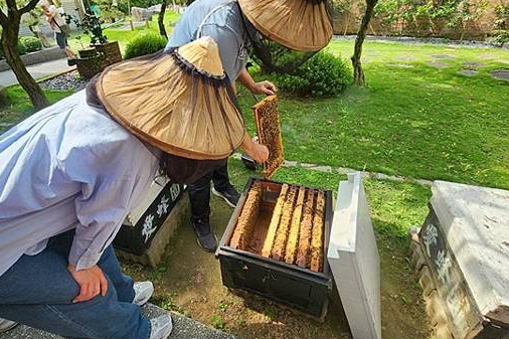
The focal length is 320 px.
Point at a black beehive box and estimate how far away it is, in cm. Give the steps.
Pixel: (272, 268)
Edge pixels: (245, 185), (309, 315)
Size in the image = sqrt((309 - 245)^2 + (315 - 185)^2) = 145 px
True size: about 50.9 cm
Distance from the camera = focal length * true size / size in the image = 320 * 50.9 / 145 = 112.3 cm
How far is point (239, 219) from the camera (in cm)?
125.8
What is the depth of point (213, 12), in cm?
102.2
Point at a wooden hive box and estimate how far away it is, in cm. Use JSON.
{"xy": [477, 267], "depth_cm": 87.3}
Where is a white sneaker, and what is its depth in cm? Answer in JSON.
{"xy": [156, 334], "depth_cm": 107.5}
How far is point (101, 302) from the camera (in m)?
0.857
